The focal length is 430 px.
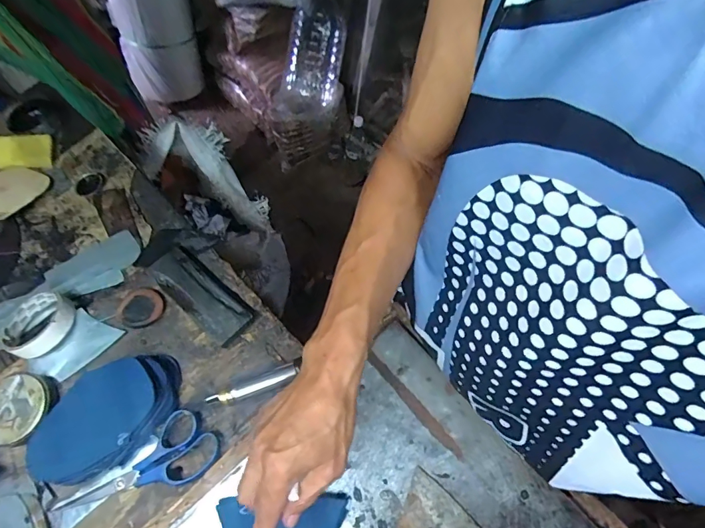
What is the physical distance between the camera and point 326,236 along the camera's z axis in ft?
5.779

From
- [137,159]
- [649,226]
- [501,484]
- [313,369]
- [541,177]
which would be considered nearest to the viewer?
[649,226]

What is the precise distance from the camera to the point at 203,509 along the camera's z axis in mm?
422

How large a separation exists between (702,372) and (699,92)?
14.5cm

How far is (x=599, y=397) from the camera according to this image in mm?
288

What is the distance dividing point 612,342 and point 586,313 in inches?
0.89

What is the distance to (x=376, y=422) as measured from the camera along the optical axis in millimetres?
446

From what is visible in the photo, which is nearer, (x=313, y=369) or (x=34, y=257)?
(x=313, y=369)

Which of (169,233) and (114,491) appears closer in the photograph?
(114,491)

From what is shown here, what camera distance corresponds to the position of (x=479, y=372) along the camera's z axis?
1.164 ft

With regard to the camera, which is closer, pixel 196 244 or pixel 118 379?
pixel 118 379

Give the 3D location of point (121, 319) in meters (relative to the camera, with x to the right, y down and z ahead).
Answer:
(-0.286, 0.068, 0.526)

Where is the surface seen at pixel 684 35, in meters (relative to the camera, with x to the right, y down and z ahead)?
(0.120, -0.083, 0.156)

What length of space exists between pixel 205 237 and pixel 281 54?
4.505 ft

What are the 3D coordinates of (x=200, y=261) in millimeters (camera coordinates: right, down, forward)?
(-205, -4, 572)

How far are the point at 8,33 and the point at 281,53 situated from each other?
1.250 m

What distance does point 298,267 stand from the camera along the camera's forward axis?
1714 mm

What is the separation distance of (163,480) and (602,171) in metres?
0.486

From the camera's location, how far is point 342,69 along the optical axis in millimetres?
1541

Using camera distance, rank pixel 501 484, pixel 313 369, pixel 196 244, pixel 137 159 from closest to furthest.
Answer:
pixel 313 369 → pixel 501 484 → pixel 196 244 → pixel 137 159

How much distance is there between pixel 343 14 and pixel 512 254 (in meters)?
1.485

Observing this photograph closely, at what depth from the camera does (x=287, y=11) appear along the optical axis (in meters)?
1.607

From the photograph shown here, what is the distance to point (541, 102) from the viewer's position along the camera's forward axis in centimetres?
20.5
